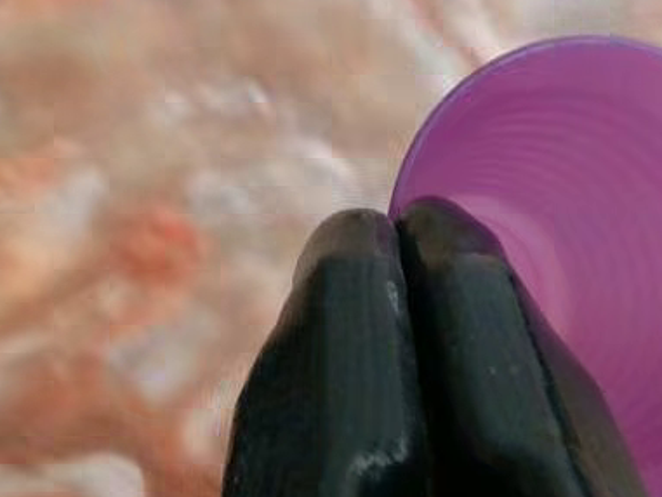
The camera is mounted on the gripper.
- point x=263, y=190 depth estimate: 32.6 centimetres.
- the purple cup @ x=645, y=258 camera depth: 14.5 centimetres.
